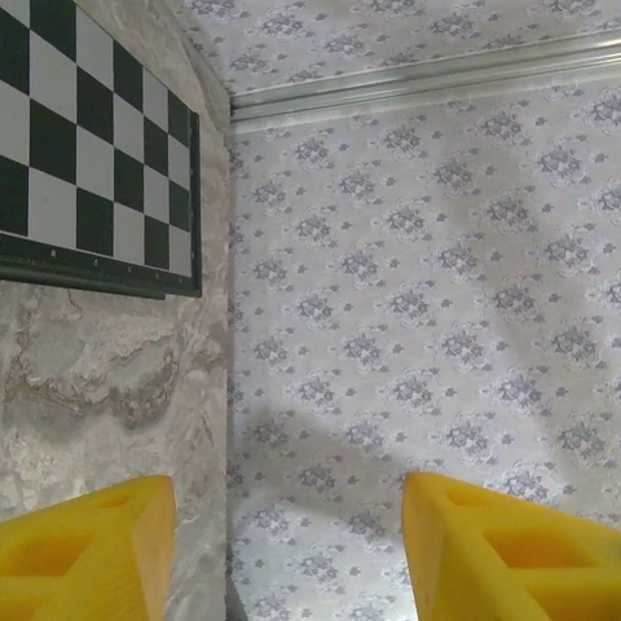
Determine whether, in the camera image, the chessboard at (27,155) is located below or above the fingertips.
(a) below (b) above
(b)

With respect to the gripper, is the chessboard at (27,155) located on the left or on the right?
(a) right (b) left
(b)

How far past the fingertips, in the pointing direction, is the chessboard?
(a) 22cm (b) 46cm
(a)

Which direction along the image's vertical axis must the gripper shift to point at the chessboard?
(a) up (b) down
(a)

